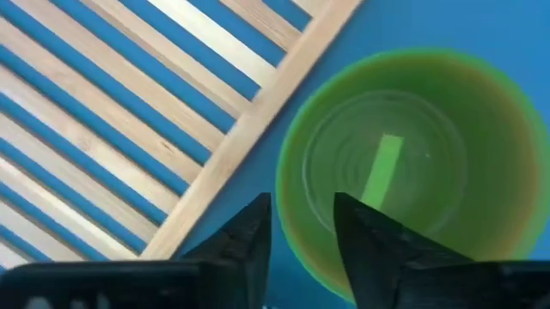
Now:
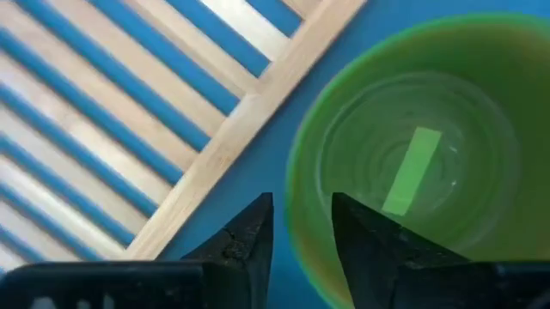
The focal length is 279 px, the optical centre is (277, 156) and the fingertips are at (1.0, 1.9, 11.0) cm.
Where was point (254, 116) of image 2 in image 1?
[249, 133]
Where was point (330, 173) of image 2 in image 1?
[314, 176]
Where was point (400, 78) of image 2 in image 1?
[366, 95]
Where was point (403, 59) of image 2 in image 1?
[368, 82]
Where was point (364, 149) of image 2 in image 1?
[343, 157]
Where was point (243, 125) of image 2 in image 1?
[240, 141]
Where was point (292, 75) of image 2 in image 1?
[279, 98]
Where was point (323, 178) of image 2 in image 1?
[310, 182]
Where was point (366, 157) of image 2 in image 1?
[345, 163]
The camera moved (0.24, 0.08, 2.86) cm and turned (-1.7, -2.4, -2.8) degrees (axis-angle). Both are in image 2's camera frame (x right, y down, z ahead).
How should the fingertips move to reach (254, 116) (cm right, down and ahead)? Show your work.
Match in image 1: (249, 133)
Lens distortion: small
Corrected for the turn = (249, 133) rotated by (1.7, 2.4, 2.8) degrees = (262, 124)
Disparity in x = 262 − 254 = 8 px, too small to triangulate
Depth by eye ≈ 15.0 cm
Right of the camera = (x − centre x) × depth ÷ focal length = (254 − 277) × 15.0 ÷ 279 = -1.2 cm
Down from the camera = (y − centre y) × depth ÷ focal length = (116 − 156) × 15.0 ÷ 279 = -2.2 cm
Offset = (right, down, depth) − fingertips = (-1.2, -2.2, 15.0) − (1.0, 1.9, 11.0) = (-2.2, -4.1, 4.0) cm
Would closing now pinch that exact spot? no
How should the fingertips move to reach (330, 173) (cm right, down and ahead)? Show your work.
Match in image 1: (314, 176)
Lens distortion: small
Corrected for the turn = (314, 176) rotated by (1.7, 2.4, 2.8) degrees = (325, 170)
Disparity in x = 325 − 330 = -5 px, too small to triangulate
Depth by eye ≈ 14.8 cm
Right of the camera = (x − centre x) × depth ÷ focal length = (330 − 277) × 14.8 ÷ 279 = 2.8 cm
Down from the camera = (y − centre y) × depth ÷ focal length = (173 − 156) × 14.8 ÷ 279 = 0.9 cm
Offset = (right, down, depth) − fingertips = (2.8, 0.9, 14.8) − (1.0, 1.9, 11.0) = (1.8, -1.0, 3.8) cm
Would closing now pinch that exact spot? no
